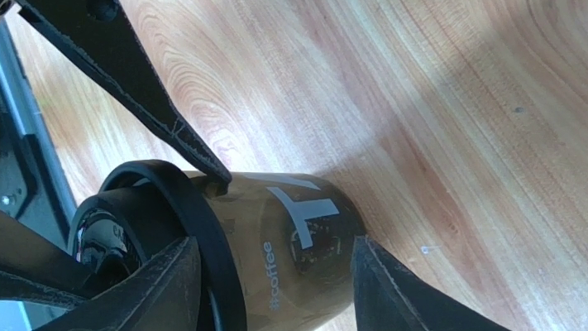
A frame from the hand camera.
<question>What distance separates the point at (x=170, y=11) from the camera?</question>
<answer>314 mm</answer>
<question>What distance separates the point at (x=245, y=40) from the camera?</question>
<answer>274 mm</answer>
<question>What distance separates the point at (x=391, y=146) from the camera?</question>
<answer>222 mm</answer>
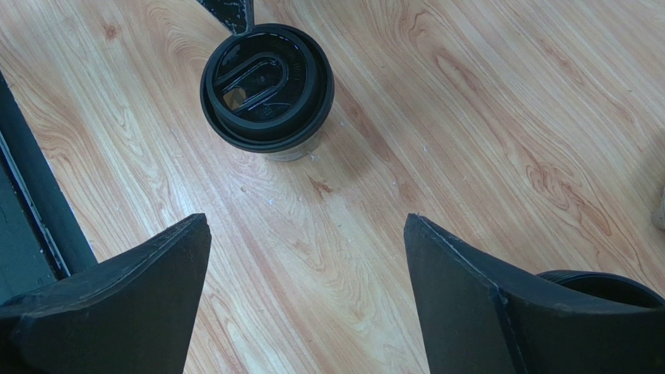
<question>What distance separates the point at (x=413, y=242) from the camera?</question>
<answer>139 mm</answer>
<question>What distance separates the point at (x=420, y=345) from the camera?</question>
<answer>333 mm</answer>
<question>What distance separates the point at (x=637, y=65) from the camera?</question>
<answer>365 mm</answer>
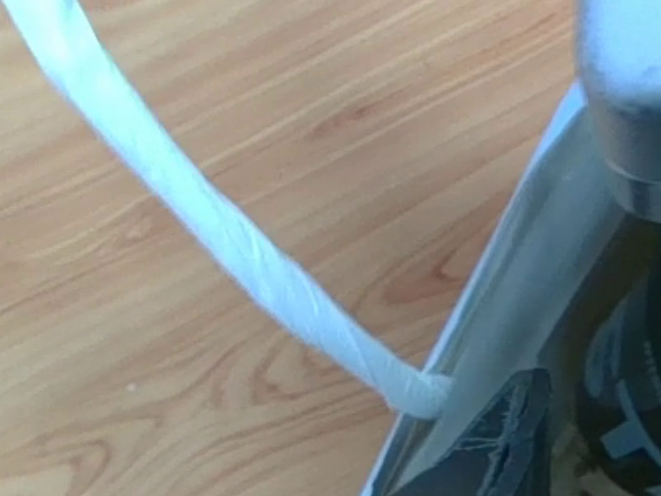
<question>What distance separates the point at (x=356, y=273) from the camera?</question>
<answer>396 mm</answer>
<question>What distance separates the point at (x=0, y=308) from the camera?</question>
<answer>398 mm</answer>
<question>What distance separates the point at (x=7, y=62) from the camera?</question>
<answer>420 mm</answer>
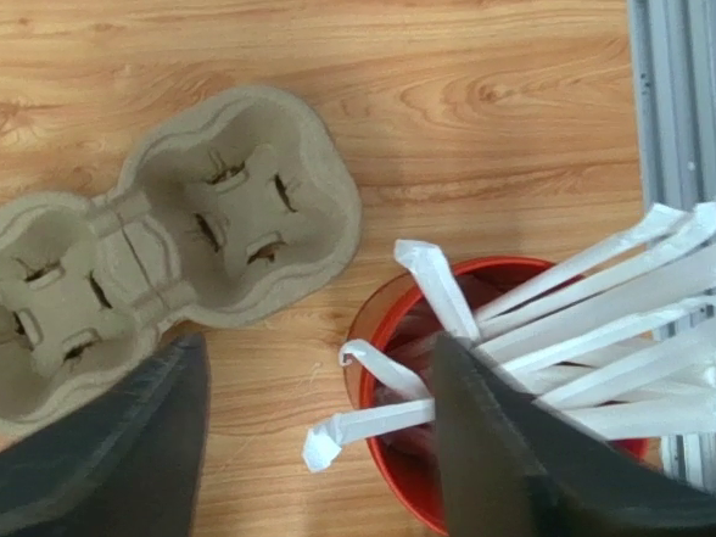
<question>What distance separates the point at (x=313, y=82) from the camera?</question>
<answer>438 mm</answer>
<question>What distance separates the point at (x=604, y=275) from the camera?</question>
<answer>256 mm</answer>
<question>What distance separates the point at (x=68, y=95) from the camera?</question>
<answer>428 mm</answer>
